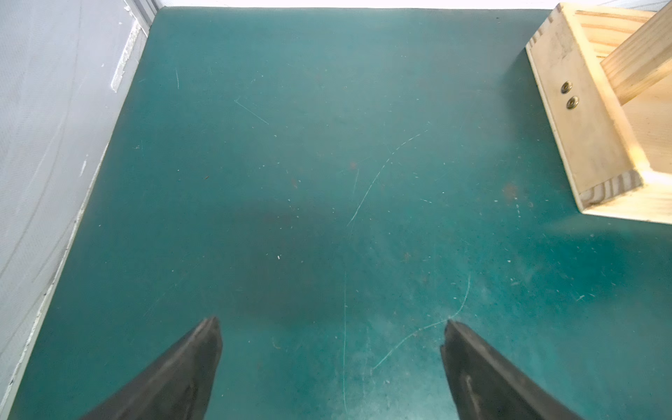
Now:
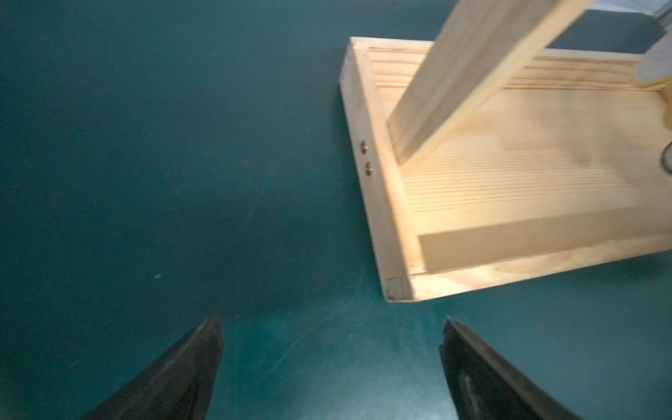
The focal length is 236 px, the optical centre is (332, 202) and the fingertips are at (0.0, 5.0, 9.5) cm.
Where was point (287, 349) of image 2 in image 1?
[392, 348]
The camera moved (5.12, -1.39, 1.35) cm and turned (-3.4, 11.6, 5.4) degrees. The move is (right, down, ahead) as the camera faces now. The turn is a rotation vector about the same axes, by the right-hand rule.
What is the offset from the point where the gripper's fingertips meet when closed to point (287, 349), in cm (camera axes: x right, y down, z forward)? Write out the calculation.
Same point in image 1: (392, 348)
Lens distortion: small
Corrected for the turn = (392, 348) rotated by (3.4, -11.6, -5.4) degrees = (354, 321)
Shift in x = 354 - 287 = 67 px
Pixels from centre = 354 - 332 = 22 px
Depth = (focal length · move right - pixels from centre · move ahead) / shift = (236 · 5.12 - 22 · 1.35) / 67 = (1208.32 - 29.7) / 67 = 1178.62 / 67 = 17.6 cm
Right of the camera ≈ -3.4 cm
Down from the camera ≈ 10.3 cm
From the fingertips = (right, down, depth) - fingertips = (-3.4, 10.3, 17.6) - (0.0, 5.0, 9.5) = (-3.4, 5.3, 8.1) cm
If I closed now, would that point be between the fingertips? no
